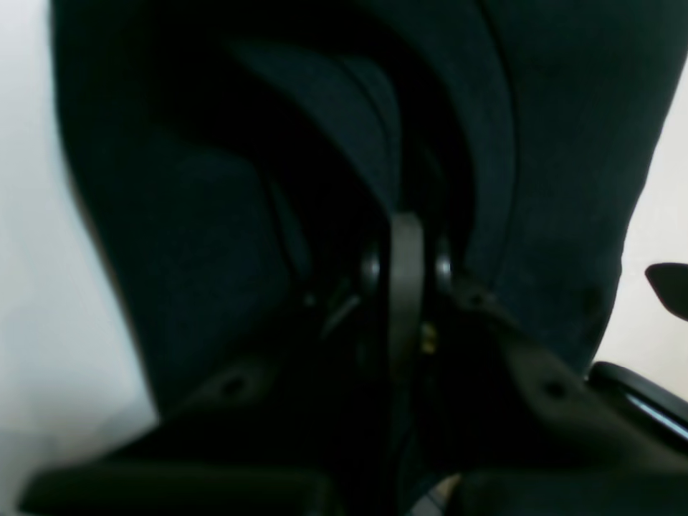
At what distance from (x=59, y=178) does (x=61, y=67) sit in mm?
30

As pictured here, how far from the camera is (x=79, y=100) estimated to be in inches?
4.30

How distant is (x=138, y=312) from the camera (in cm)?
12.6

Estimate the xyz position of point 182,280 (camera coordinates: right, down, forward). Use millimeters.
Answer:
(-47, 7, 124)

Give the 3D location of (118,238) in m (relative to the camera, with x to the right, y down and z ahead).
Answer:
(-0.062, -0.005, 0.118)

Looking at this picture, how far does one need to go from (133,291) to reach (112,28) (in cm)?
7.1

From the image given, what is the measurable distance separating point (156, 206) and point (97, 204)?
0.049 ft

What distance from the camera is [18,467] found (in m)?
0.131

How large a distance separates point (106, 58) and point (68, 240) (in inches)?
2.11

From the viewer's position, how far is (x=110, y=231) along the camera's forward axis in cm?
11.8

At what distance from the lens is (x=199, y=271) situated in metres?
0.125

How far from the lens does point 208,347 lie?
0.131m

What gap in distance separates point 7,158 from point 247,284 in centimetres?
7.1

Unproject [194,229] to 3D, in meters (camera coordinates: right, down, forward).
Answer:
(-0.043, -0.008, 0.121)

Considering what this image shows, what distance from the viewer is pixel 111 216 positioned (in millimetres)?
116

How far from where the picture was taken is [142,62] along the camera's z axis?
0.109m

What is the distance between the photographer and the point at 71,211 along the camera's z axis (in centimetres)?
12.3

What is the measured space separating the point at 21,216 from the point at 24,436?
67 mm
